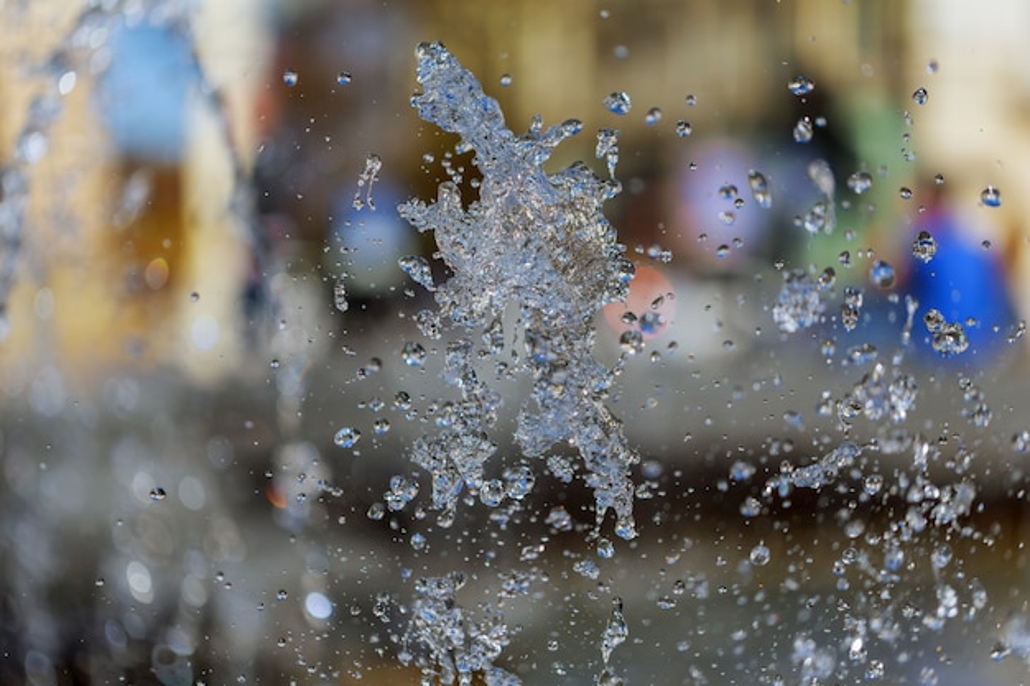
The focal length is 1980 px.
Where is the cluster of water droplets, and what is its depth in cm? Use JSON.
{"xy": [532, 280], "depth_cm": 94.0}
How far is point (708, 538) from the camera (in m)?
1.00
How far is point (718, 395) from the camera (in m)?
0.96
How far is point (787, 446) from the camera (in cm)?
95.1
